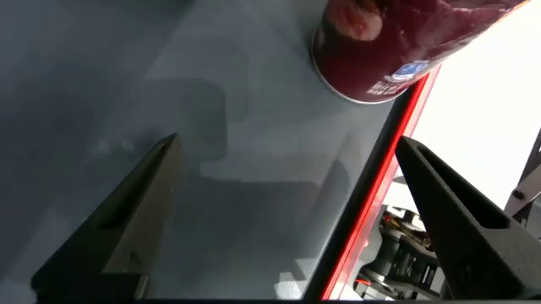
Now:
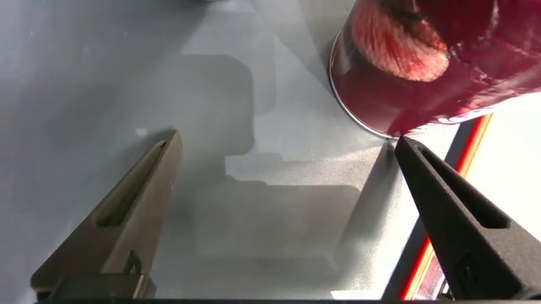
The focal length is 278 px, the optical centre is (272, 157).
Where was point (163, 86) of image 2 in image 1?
[174, 62]
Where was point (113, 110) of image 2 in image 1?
[132, 81]
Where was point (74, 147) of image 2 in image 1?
[99, 110]
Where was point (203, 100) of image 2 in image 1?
[207, 74]
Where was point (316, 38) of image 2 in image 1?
[299, 27]
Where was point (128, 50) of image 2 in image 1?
[144, 33]
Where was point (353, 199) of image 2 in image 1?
[329, 153]
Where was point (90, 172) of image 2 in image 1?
[112, 131]
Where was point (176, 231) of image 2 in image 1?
[185, 178]
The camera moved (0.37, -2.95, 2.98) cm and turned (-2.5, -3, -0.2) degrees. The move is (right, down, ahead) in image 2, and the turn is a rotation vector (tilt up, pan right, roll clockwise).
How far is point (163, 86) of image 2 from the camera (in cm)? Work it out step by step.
Match in image 1: (174, 62)
Lens distortion: small
With the camera's turn undone = (174, 62) rotated by (2.5, 3, 0.2) degrees = (189, 50)
Shift in y = 50 - 86 = -36 px
Pixels from centre = 50 - 157 = -107 px
Depth = (focal length * move down - pixels from centre * move ahead) / shift = (278 * (-2.95) - (-107) * 2.98) / (-36) = (-820.1 - (-318.86)) / (-36) = -501.24 / (-36) = 13.9 cm
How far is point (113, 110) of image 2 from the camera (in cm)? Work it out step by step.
Match in image 1: (132, 81)
Lens distortion: small
With the camera's turn undone = (132, 81) rotated by (2.5, 3, 0.2) degrees = (148, 69)
Shift in y = 69 - 110 = -41 px
Pixels from centre = 69 - 157 = -88 px
Depth = (focal length * move down - pixels from centre * move ahead) / shift = (278 * (-2.95) - (-88) * 2.98) / (-41) = (-820.1 - (-262.24)) / (-41) = -557.86 / (-41) = 13.6 cm
